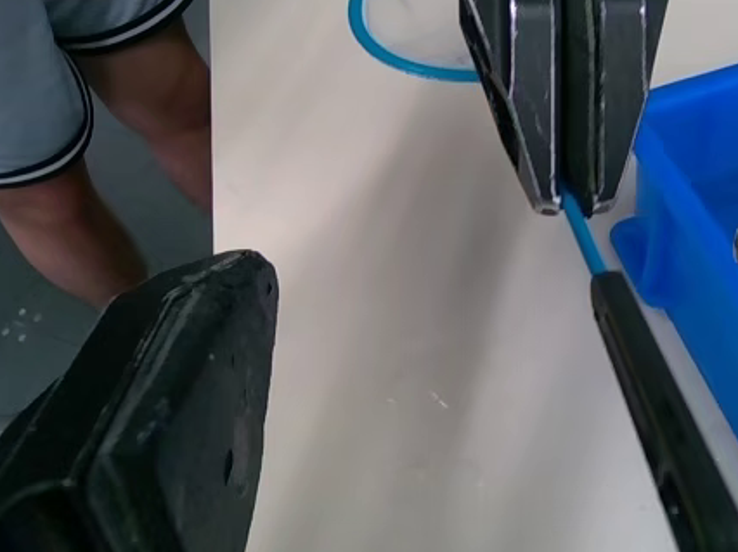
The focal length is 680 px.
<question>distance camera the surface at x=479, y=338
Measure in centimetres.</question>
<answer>28.5 centimetres</answer>
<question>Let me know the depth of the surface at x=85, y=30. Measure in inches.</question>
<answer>25.3 inches</answer>
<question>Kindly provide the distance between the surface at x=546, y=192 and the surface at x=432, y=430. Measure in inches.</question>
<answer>7.2 inches</answer>
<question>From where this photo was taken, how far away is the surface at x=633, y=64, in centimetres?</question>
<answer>9.5 centimetres</answer>
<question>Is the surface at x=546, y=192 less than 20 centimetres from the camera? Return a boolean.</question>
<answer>true</answer>
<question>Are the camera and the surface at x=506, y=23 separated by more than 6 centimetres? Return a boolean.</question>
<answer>true</answer>
